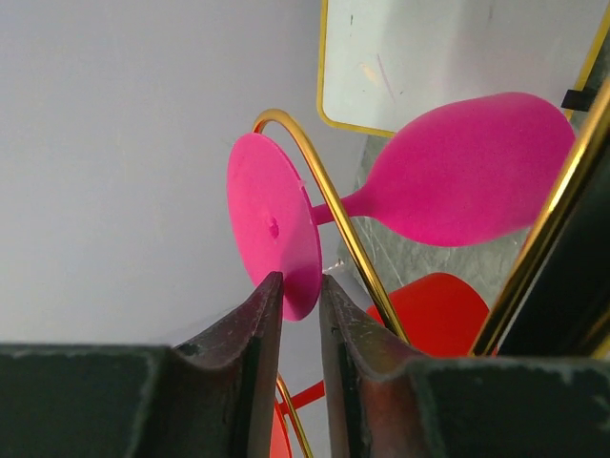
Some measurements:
pixel (477, 22) range from camera = 27.5 centimeters
range to pixel (215, 114) = 40.4 centimeters
sensor-to-pixel (433, 422) distance = 3.0 centimeters
pixel (317, 385) depth (from camera) = 24.7 centimeters
more distant: pixel (498, 166) or pixel (176, 100) = pixel (176, 100)
